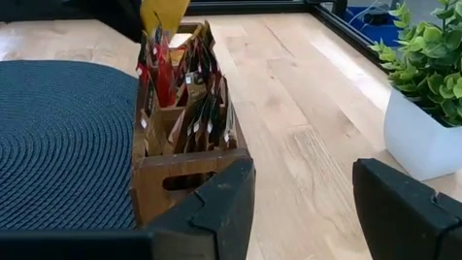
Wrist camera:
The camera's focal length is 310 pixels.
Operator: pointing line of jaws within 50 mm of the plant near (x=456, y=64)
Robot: No.
